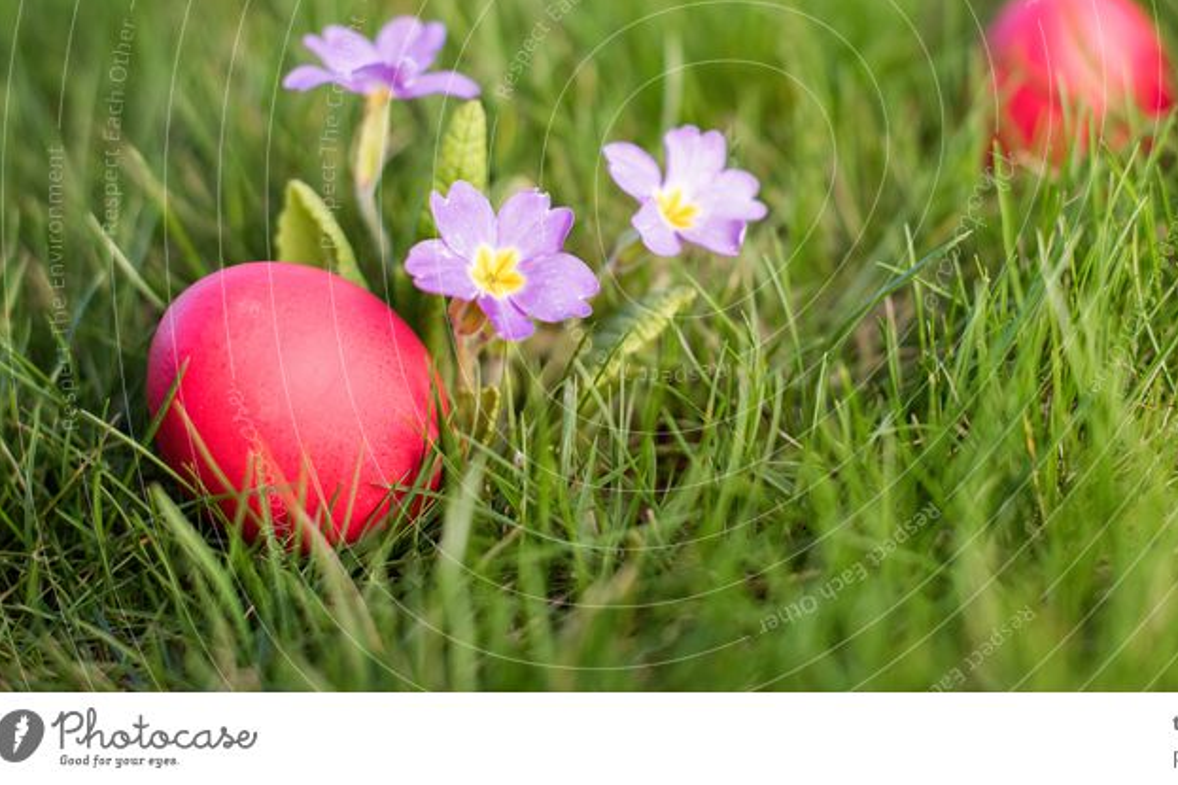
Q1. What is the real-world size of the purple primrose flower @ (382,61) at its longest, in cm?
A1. It measures roughly 3.1 centimeters.

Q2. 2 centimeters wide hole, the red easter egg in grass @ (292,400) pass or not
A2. No

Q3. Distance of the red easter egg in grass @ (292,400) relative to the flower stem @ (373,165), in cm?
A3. I get 5.1 centimeters.

